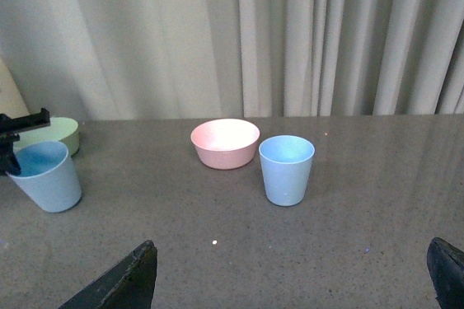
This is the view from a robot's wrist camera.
[request] The cup at <286, 154> and the pink bowl at <224, 142>: distance?
A: 6.8 inches B: 3.7 inches
[reply] A
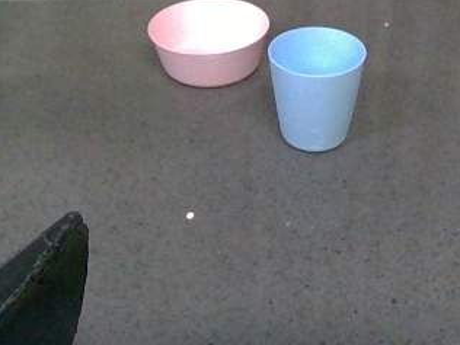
[request] The cup at <316, 60> and the pink bowl at <207, 38>: distance?
A: 29.4 inches B: 6.8 inches C: 18.1 inches D: 11.1 inches
[reply] B
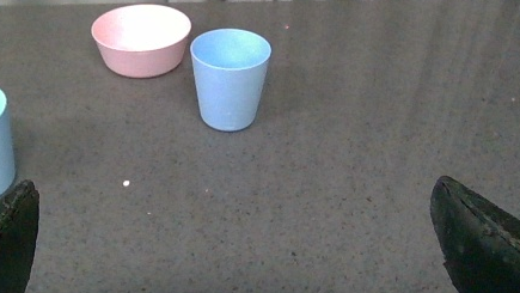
[request] The blue cup at <230, 58> and the pink bowl at <141, 40>: distance?
A: 6.8 inches B: 3.6 inches
[reply] A
